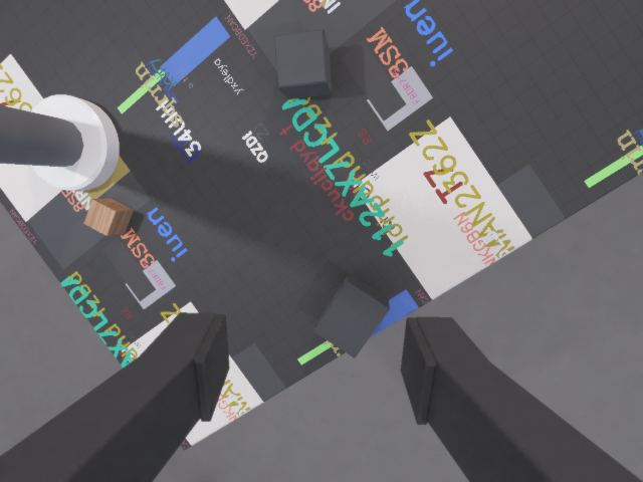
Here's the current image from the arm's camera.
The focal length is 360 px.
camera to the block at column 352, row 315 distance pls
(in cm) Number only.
31.9
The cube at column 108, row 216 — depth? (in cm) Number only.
34.3
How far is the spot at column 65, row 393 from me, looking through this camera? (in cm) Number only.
145.7
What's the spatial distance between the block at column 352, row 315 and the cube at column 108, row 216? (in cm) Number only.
24.8
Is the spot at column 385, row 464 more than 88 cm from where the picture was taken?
yes
